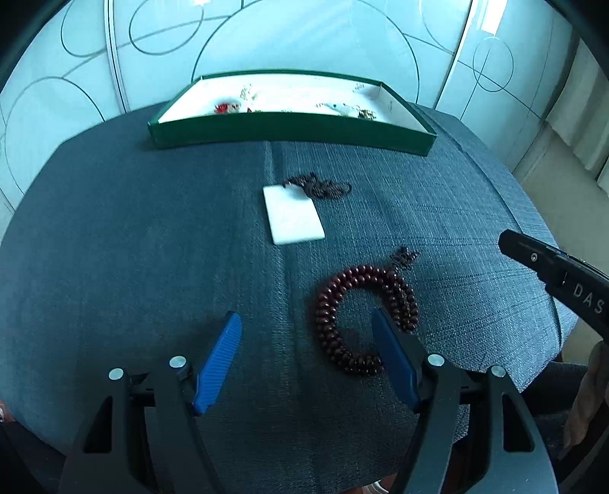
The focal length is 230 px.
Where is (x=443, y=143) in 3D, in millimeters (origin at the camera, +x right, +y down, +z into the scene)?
(209, -174, 286)

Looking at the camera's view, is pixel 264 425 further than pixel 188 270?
No

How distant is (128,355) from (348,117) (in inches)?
10.46

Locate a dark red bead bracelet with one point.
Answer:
[361,315]

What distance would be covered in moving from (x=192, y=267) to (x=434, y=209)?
0.205 meters

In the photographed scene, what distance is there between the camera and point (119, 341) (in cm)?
10.1

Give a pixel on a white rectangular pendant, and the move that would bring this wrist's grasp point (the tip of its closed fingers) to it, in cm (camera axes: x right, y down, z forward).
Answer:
(293, 218), offset (-1.0, -6.0, 3.0)

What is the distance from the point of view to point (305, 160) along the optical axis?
20.5cm

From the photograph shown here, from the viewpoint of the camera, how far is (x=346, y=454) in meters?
0.086

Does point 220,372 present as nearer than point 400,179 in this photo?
Yes

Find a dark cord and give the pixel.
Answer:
(319, 188)

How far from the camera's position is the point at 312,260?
0.484ft

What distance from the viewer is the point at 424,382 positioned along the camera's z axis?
2.55 inches

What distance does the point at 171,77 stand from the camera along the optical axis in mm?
288

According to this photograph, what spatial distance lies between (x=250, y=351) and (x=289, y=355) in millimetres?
20

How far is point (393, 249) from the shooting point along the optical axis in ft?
0.524

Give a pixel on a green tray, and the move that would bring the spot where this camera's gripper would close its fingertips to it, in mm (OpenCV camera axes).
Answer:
[289,129], offset (-18, -161, 79)

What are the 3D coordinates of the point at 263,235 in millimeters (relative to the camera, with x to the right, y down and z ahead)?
(-29, -14, 154)

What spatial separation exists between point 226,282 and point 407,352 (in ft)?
0.343

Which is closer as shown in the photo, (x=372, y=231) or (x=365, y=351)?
(x=365, y=351)

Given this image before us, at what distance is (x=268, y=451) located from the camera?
0.084m
